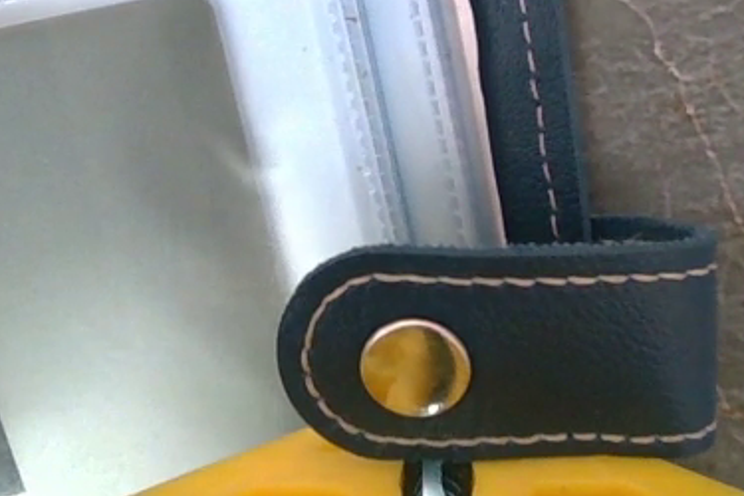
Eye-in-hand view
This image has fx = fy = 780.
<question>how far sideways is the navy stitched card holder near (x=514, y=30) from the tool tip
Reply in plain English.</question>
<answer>Compared with the fingertips, the navy stitched card holder near (x=514, y=30) sits off to the side by 7 mm to the right.</answer>
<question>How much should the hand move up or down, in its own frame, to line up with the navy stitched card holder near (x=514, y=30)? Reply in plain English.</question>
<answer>To bring the jaws onto the navy stitched card holder near (x=514, y=30) vertically in the wrist view, the gripper should travel 47 mm up.</answer>
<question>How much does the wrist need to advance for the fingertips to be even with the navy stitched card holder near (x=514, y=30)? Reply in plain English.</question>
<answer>The axial distance from the jaws to the navy stitched card holder near (x=514, y=30) is 10 mm.</answer>
